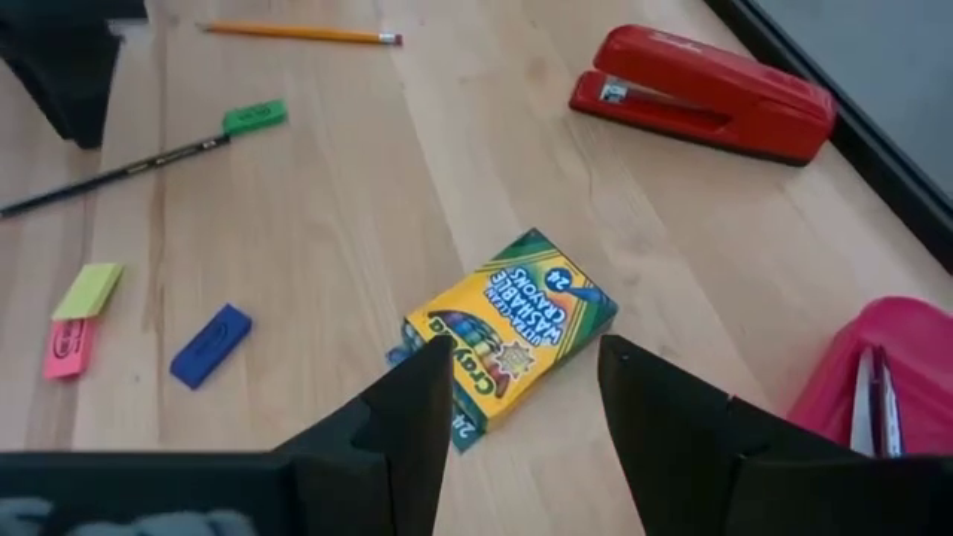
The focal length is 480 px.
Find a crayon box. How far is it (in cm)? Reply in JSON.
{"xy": [507, 331], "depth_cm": 26.7}
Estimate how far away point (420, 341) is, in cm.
26.3
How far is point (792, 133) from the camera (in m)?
0.331
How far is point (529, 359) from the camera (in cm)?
26.0
